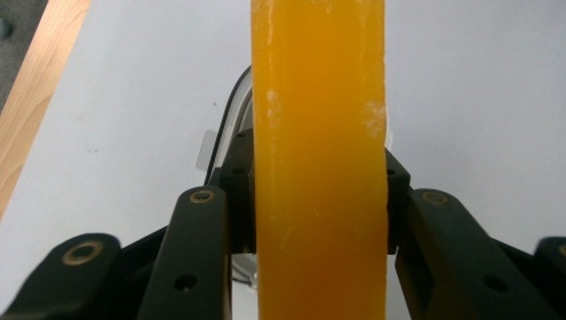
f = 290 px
Please tell me the depth of the point at 451,56 as seen from the camera. (in m)

0.196 metres or so.

What is the distance between the point at 410,239 and the point at 451,56, measured point to point? (in m)

About 0.171 metres, straight-line.

Which is the more faraway one, the point at 203,256 or the point at 431,22?

The farther one is the point at 431,22.

